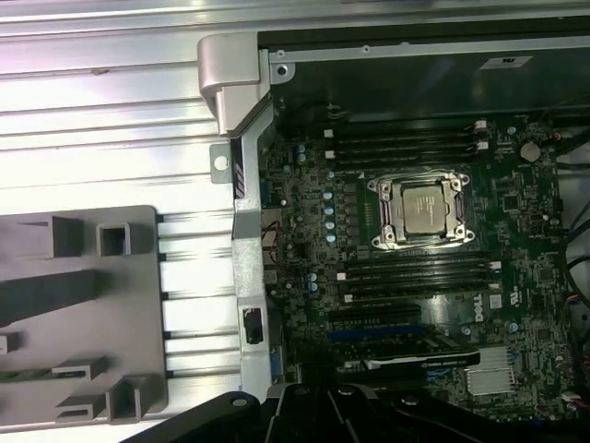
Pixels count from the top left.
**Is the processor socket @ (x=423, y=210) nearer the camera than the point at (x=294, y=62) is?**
No.

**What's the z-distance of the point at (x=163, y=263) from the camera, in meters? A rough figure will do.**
Around 0.37 meters.

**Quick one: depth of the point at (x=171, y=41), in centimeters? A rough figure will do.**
Roughly 38 centimeters from the viewpoint.

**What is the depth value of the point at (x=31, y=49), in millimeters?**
About 377 millimeters from the camera.

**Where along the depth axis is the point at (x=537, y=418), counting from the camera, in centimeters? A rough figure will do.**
Roughly 36 centimeters from the viewpoint.

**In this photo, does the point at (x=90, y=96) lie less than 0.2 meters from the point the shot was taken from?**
No.

